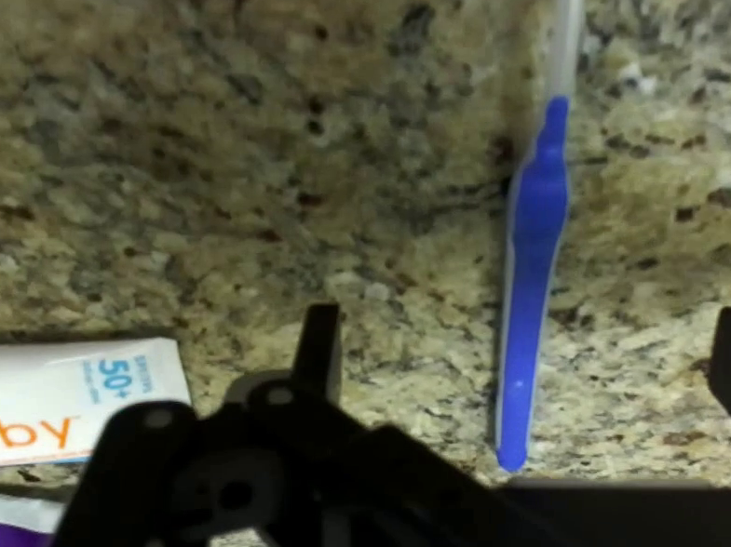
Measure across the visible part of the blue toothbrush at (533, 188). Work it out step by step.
True size ~ 1.2 cm
Edges: (510, 185), (567, 193)
Size in pixels = sqrt((567 - 510)**2 + (193 - 185)**2) = 58 px
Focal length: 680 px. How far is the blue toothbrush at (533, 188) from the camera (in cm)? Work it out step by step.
Depth = focal length * true size / size in pixels = 680 * 1.2 / 58 = 14.1 cm
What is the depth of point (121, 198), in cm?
15.6
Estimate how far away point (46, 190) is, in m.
0.15
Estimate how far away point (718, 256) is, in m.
0.17
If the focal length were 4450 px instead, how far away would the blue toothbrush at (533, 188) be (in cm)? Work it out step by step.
Depth = focal length * true size / size in pixels = 4450 * 1.2 / 58 = 92.1 cm
